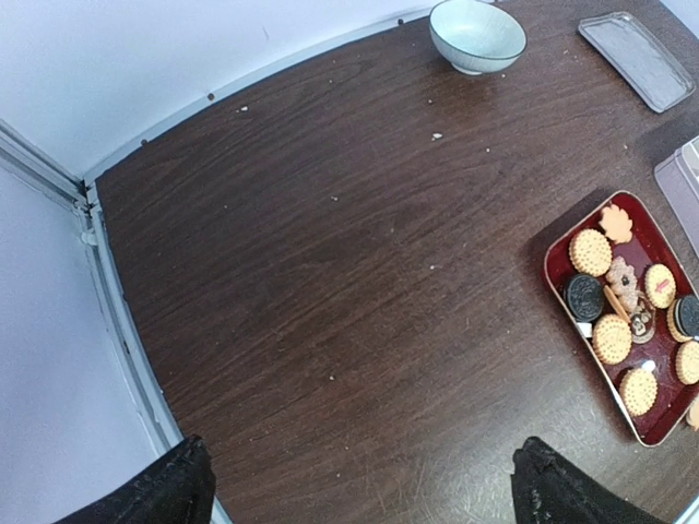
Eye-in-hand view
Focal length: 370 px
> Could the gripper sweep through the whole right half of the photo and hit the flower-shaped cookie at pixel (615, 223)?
yes
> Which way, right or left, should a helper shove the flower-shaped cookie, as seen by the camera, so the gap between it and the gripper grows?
right
